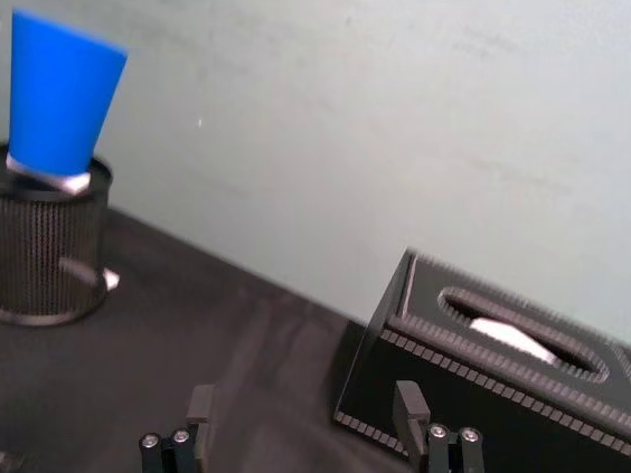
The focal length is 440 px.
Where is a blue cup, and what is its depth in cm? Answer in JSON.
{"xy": [62, 91], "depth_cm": 24.0}
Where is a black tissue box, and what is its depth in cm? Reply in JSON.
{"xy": [497, 365], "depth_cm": 25.1}
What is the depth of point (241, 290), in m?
0.409
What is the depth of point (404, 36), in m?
0.588
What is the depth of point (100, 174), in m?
0.294
